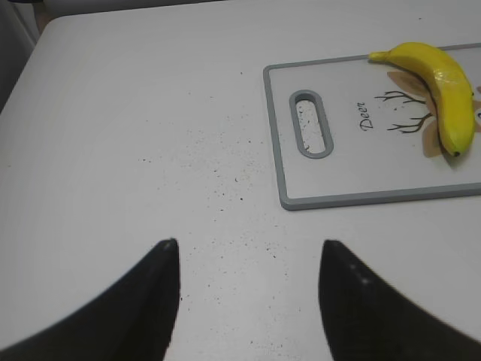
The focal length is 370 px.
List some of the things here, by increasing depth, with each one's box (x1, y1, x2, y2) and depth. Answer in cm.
white cutting board: [264, 44, 481, 210], 39.5 cm
yellow banana: [369, 42, 475, 156], 40.3 cm

